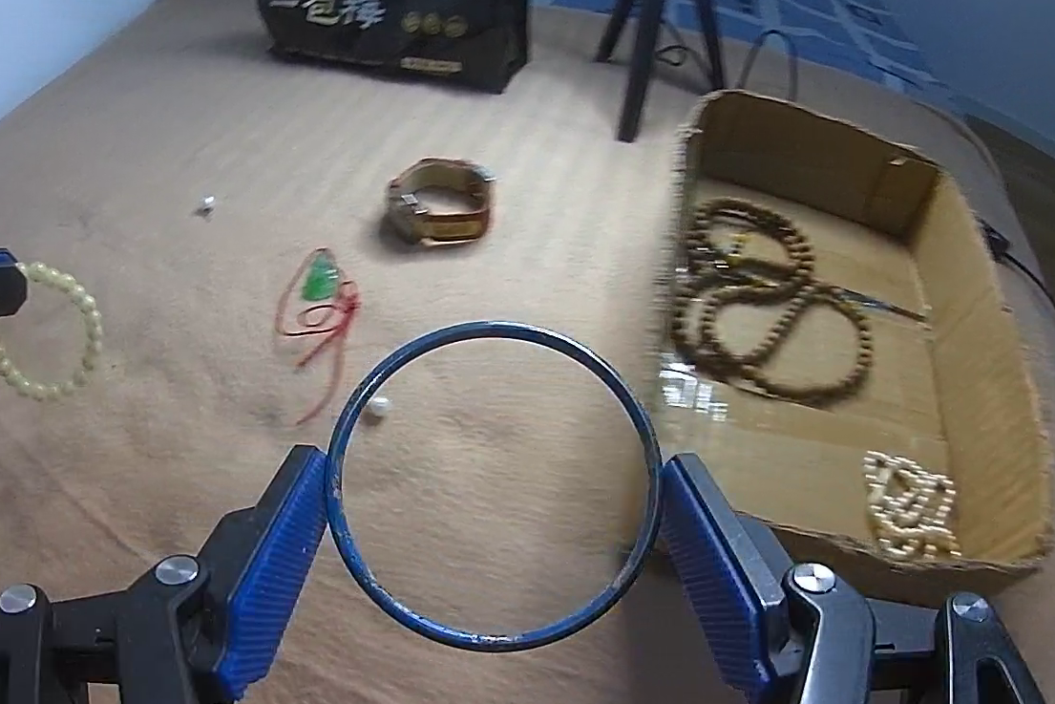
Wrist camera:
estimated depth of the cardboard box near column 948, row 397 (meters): 0.228
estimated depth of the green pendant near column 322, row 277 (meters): 0.291
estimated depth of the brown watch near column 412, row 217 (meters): 0.304
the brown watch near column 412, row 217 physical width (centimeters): 6.0
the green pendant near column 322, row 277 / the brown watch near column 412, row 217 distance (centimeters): 5.7
